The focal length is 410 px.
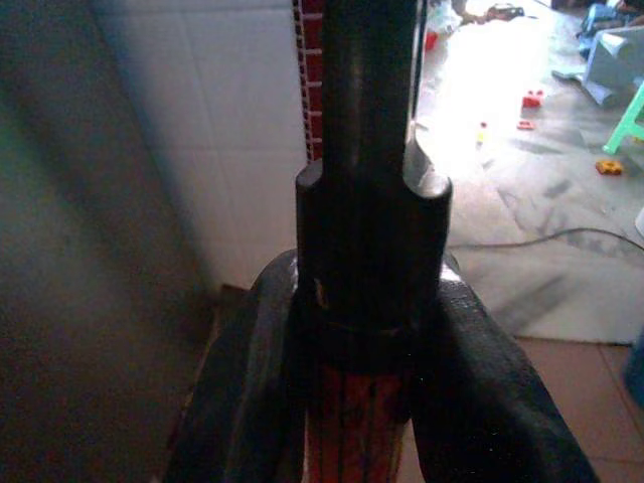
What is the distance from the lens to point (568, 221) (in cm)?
131.2

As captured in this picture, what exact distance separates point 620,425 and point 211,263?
944 mm

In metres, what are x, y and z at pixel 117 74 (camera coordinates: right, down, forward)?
(-0.339, -0.269, 0.666)

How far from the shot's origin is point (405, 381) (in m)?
0.072

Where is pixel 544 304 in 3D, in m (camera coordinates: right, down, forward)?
(0.569, 0.168, 1.061)

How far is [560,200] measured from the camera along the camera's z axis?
139.9 cm

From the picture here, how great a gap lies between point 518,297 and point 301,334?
1147 millimetres

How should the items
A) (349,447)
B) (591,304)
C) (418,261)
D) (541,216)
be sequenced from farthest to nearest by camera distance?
(541,216) > (591,304) > (349,447) > (418,261)

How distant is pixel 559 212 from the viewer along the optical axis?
4.432ft

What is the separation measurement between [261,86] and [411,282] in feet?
2.293

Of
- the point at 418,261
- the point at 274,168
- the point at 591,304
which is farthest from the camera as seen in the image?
the point at 591,304

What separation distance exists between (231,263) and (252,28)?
1.727ft

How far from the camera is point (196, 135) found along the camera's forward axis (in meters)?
0.780

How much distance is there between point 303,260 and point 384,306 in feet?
0.050

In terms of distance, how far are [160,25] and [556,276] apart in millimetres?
1119

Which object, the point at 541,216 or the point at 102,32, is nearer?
the point at 102,32

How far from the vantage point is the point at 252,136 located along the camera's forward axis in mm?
761

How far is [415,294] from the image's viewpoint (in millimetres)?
64

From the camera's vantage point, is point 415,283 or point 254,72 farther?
point 254,72

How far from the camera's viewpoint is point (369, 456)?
8.3cm

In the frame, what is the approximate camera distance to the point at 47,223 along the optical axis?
20.82 inches

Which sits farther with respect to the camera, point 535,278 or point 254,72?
point 535,278

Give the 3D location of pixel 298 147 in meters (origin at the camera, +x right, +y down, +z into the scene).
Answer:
(-0.050, -0.171, 0.757)
